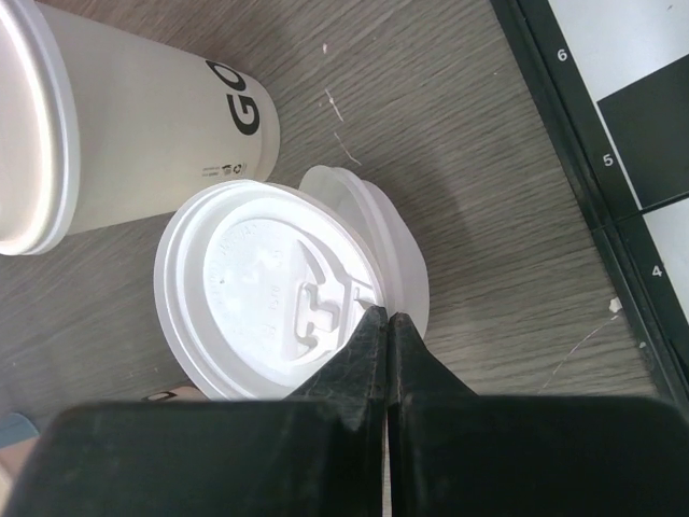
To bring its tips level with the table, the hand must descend 57 mm.
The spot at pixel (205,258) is 66 mm above the table.
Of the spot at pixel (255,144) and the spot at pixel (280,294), the spot at pixel (255,144) is lower.
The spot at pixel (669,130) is 21 mm above the table.
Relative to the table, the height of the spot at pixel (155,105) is 70 mm.
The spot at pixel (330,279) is 59 mm above the table.
